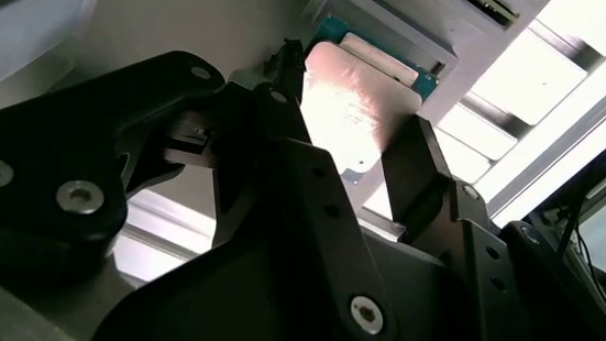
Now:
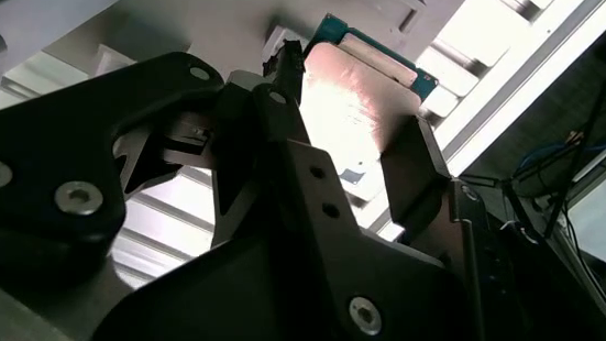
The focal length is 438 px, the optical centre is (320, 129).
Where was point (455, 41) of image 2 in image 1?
[490, 94]
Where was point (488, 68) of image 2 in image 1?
[531, 126]
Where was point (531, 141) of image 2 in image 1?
hidden
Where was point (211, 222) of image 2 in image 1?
hidden
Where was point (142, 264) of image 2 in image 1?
hidden
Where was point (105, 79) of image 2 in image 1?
on the gripper
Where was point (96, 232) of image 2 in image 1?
on the gripper
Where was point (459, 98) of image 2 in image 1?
[491, 161]
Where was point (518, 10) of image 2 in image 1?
[571, 56]
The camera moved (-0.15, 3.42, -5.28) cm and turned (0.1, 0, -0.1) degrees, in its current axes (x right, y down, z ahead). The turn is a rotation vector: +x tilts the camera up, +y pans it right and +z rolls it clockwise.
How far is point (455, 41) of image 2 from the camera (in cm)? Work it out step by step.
Match in image 1: (490, 94)
Lens distortion: small
Without the rotation = (490, 94) rotated by (-0.1, 0, 0.1) degrees = (490, 95)
Disparity in y = 95 − 41 = 54 px
Pixels from centre = 95 − 129 = -34 px
Depth = (focal length × move down − pixels from centre × move ahead) / disparity = (438 × 3.42 − (-34) × (-5.28)) / 54 = (1497.96 − 179.52) / 54 = 1318.44 / 54 = 24.4 cm
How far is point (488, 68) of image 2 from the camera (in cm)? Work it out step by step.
Match in image 1: (531, 126)
Lens distortion: small
Without the rotation = (531, 126) rotated by (-0.1, 0, 0.1) degrees = (531, 127)
Disparity in y = 127 − 68 = 59 px
Pixels from centre = 127 − 129 = -2 px
Depth = (focal length × move down − pixels from centre × move ahead) / disparity = (438 × 3.42 − (-2) × (-5.28)) / 59 = (1497.96 − 10.56) / 59 = 1487.4 / 59 = 25.2 cm
